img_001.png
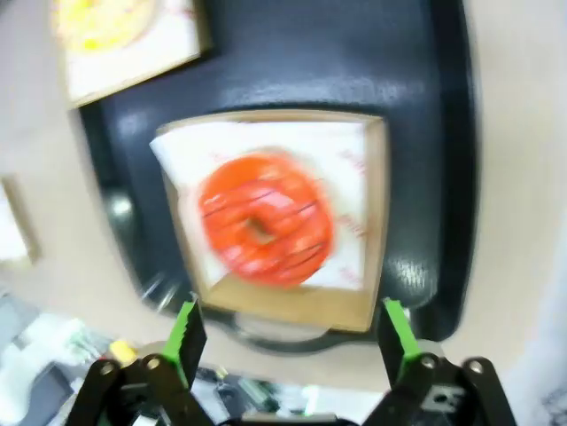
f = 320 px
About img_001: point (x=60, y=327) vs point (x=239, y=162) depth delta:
51.3 cm
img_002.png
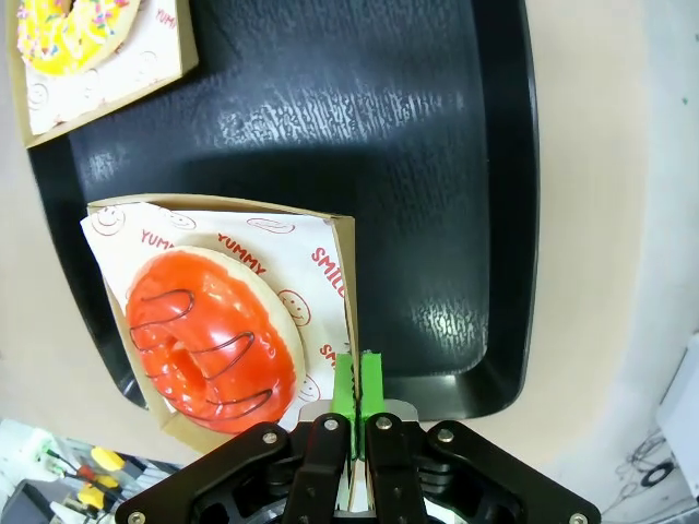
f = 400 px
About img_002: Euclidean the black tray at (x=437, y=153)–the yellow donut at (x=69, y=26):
20.7 cm
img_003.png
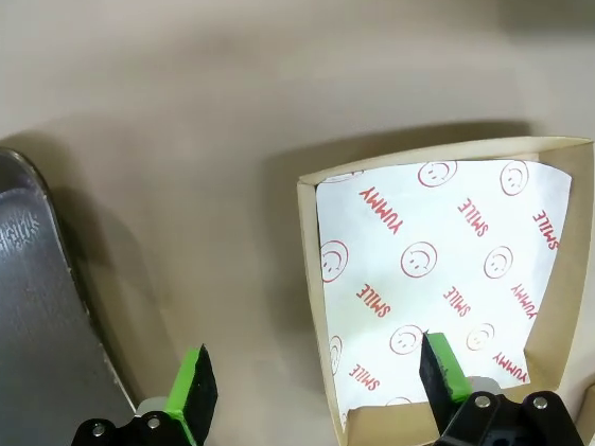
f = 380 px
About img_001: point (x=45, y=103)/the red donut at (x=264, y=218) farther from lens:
Point (x=45, y=103)
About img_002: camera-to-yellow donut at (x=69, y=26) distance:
13.9 cm
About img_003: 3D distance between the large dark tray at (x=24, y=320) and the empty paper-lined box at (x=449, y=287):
21.8 cm
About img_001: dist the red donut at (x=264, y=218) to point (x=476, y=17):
18.2 cm
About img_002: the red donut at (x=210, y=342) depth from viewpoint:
13.5 cm
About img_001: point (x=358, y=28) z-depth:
16.1 cm
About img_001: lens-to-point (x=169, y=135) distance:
19.0 cm
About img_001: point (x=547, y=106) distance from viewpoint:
14.8 cm
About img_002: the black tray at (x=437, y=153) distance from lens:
18.8 cm
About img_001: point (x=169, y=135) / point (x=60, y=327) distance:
82.4 cm
